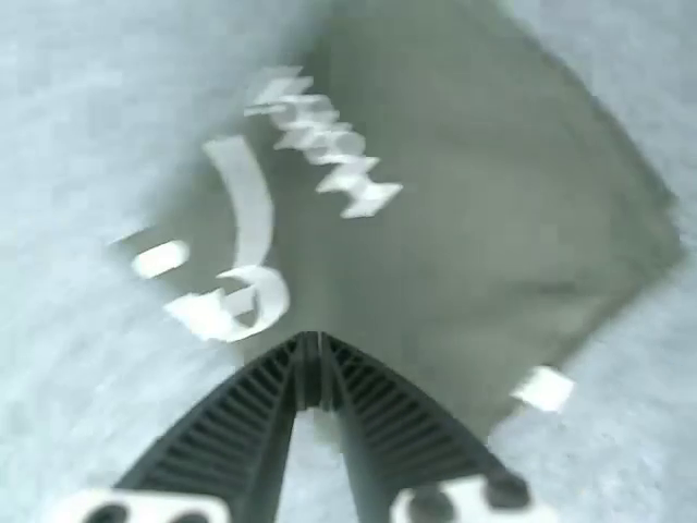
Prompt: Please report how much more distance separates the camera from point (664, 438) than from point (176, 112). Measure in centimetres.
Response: 3.6 cm

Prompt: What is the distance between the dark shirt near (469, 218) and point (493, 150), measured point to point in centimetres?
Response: 2.6 cm

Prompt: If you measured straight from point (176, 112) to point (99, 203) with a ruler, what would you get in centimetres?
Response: 4.6 cm

